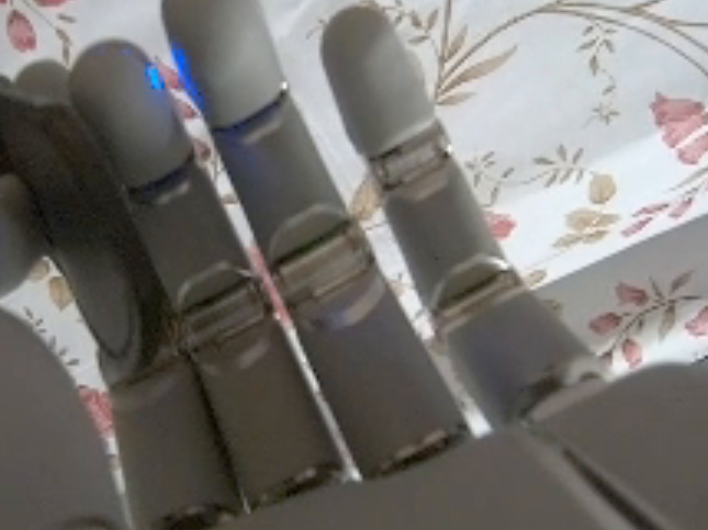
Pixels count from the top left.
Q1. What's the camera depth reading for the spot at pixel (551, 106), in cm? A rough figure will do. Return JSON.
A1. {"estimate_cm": 48}

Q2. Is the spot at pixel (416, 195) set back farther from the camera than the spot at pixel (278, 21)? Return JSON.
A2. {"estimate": false}

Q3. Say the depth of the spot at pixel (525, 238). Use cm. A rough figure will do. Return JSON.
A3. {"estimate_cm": 52}

